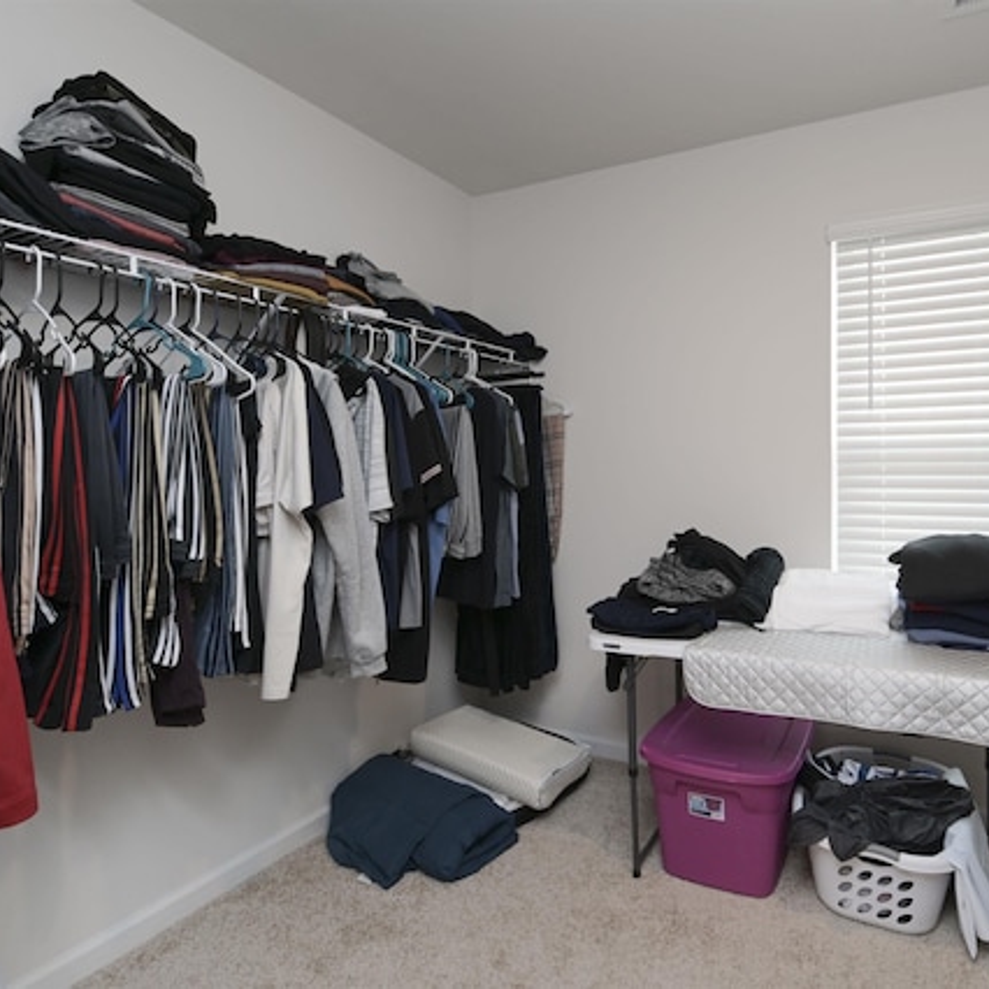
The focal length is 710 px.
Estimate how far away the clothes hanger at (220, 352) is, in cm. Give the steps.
Edges: (191, 287), (257, 391)
Actual span ≈ 30.5 cm
Span in pixels = √((257 − 191)² + (391 − 287)²) = 123 px
Depth = focal length × actual span ÷ span in pixels = 710 × 30.5 ÷ 123 = 176.1 cm
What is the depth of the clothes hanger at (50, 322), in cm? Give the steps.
Edges: (31, 250), (72, 374)
Actual span ≈ 26.5 cm
Span in pixels = √((72 − 31)² + (374 − 250)²) = 131 px
Depth = focal length × actual span ÷ span in pixels = 710 × 26.5 ÷ 131 = 143.6 cm
